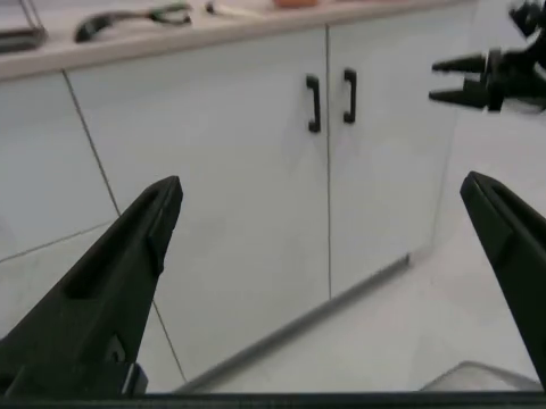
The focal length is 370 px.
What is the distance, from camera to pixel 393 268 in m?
1.16

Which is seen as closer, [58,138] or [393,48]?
[58,138]

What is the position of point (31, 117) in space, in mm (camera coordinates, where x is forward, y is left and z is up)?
(476, 295, 106)

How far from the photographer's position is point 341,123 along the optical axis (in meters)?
0.73

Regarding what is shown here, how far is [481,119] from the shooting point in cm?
203.6

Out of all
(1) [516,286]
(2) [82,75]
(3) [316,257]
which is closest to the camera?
(1) [516,286]

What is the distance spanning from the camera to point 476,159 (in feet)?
5.61

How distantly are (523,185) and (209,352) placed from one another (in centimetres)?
141.7

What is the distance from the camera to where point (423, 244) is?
3.563 feet

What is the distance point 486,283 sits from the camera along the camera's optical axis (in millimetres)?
1081

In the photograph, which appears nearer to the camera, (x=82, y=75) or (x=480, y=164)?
(x=82, y=75)

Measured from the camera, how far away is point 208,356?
80.6 centimetres

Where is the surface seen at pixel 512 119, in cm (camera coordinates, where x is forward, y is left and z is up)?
(199.7, -133.3, 47.3)

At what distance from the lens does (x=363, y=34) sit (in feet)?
2.21

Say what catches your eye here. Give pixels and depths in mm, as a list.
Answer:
- cabinet (220, 170): 637 mm

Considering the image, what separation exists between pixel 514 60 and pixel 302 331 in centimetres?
79.4

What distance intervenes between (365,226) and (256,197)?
33.6cm

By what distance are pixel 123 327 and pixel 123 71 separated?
1.591 feet
